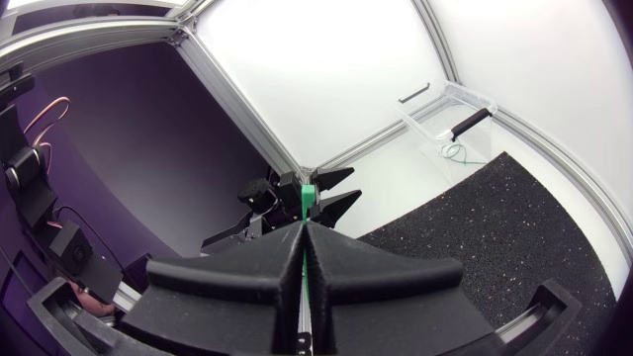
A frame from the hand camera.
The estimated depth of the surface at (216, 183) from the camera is 1859 mm.
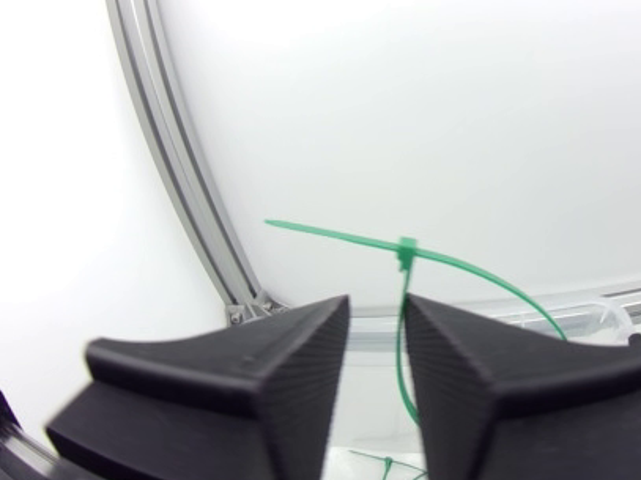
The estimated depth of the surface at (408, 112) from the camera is 290 mm.
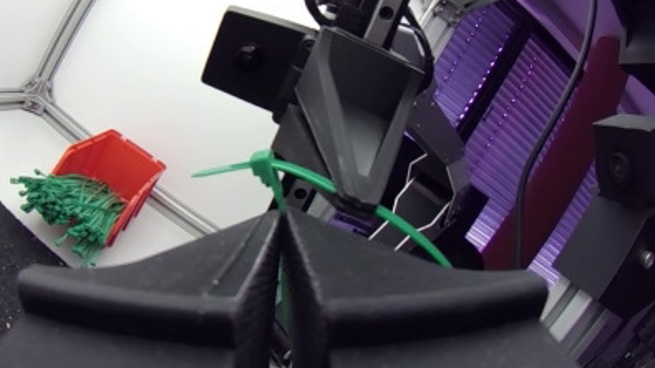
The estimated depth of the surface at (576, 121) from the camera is 2084 mm.
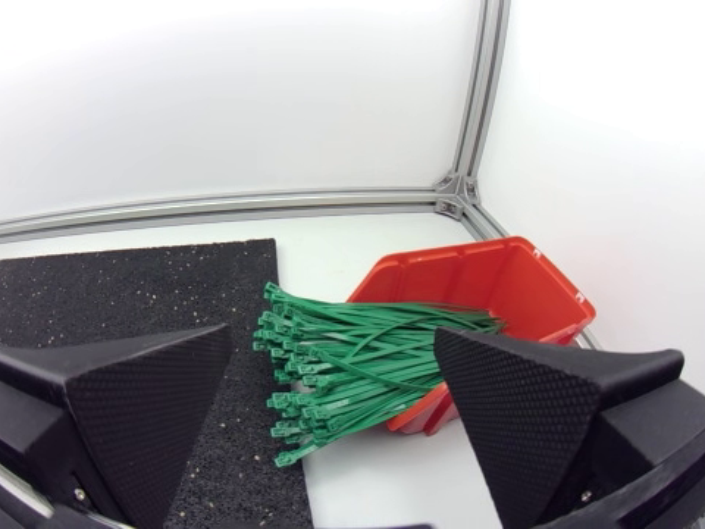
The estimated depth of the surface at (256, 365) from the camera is 335 mm.
